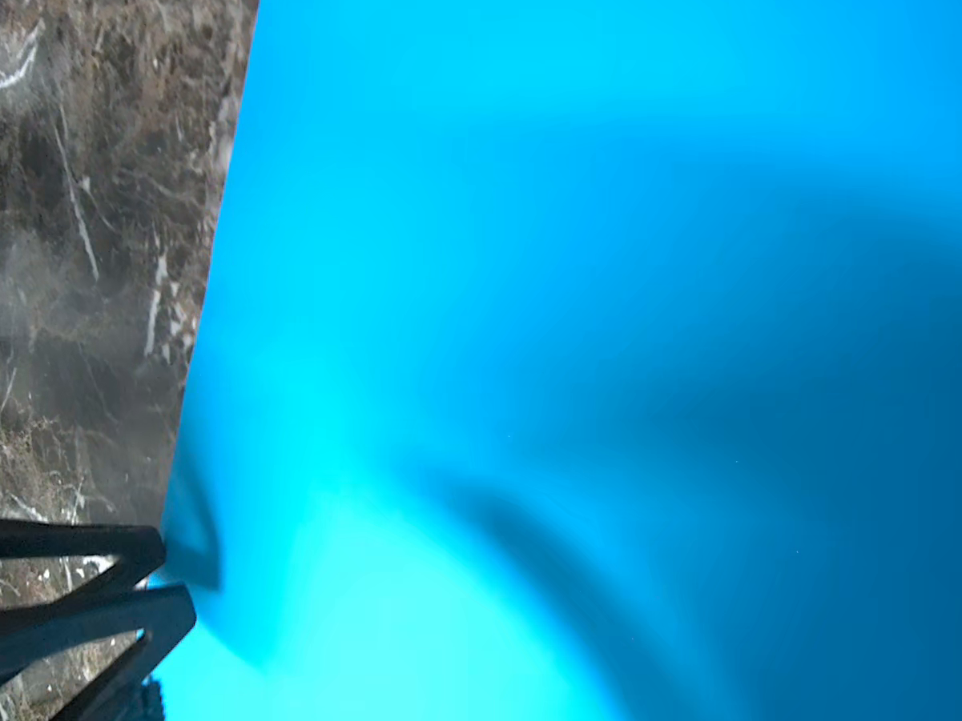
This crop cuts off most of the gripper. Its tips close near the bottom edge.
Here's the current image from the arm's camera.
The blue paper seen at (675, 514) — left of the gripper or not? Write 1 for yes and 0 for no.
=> 0
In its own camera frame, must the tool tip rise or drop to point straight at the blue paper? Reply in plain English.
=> In image space, the end effector points at the blue paper after moving up.
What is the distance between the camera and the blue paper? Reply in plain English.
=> The depth at the blue paper is 0.096 m.
